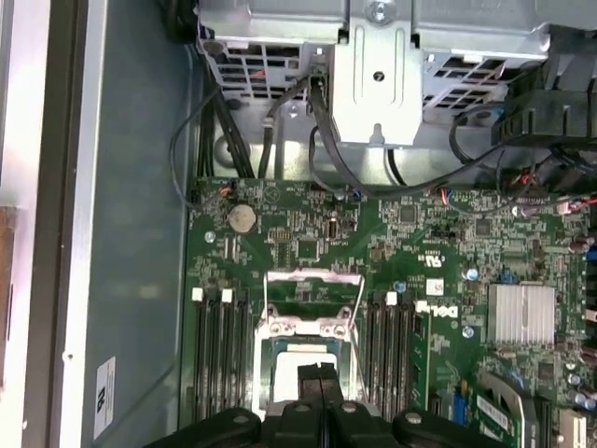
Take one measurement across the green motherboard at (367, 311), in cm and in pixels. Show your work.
Actual span ≈ 30.1 cm
Opposite edges: (183, 301), (584, 324)
Span in the image = √((584 − 183)² + (324 − 301)²) = 402 px
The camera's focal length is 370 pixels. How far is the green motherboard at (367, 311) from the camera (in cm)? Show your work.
Distance from the camera = focal length × actual span ÷ span in the image = 370 × 30.1 ÷ 402 = 27.7 cm
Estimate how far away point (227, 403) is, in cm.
26.6
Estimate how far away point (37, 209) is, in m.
0.12
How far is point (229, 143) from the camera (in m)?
0.28
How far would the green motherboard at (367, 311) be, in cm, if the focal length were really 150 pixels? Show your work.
Distance from the camera = focal length × actual span ÷ span in the image = 150 × 30.1 ÷ 402 = 11.2 cm
